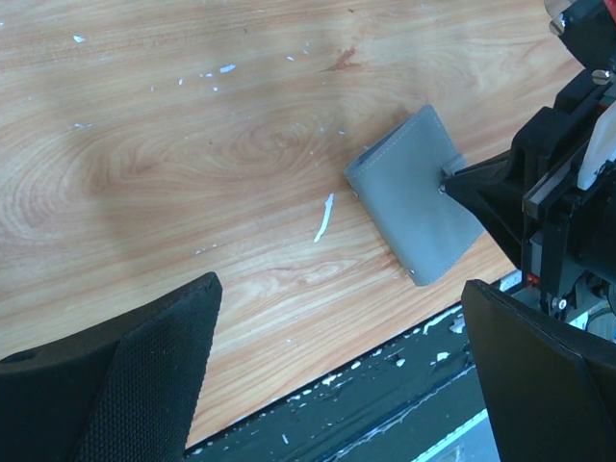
How distant is the point at column 362, row 167 from the point at column 598, row 117? Use inches.
Answer:
5.3 inches
How distant is the point at column 369, row 333 from the point at column 225, row 57? Use inches.
Answer:
8.2 inches
How distant is the point at column 263, row 419 from the point at column 236, row 385? Use inches.
Answer:
1.4 inches
Camera distance of the point at column 362, row 167? Use inches.
Answer:
10.2 inches
Is the point at column 369, row 333 further away from the camera than the point at column 598, row 117? (Y/N)
Answer:
Y
Estimate how far from the lens the point at column 263, row 419 is. Use inches.
Answer:
11.2 inches
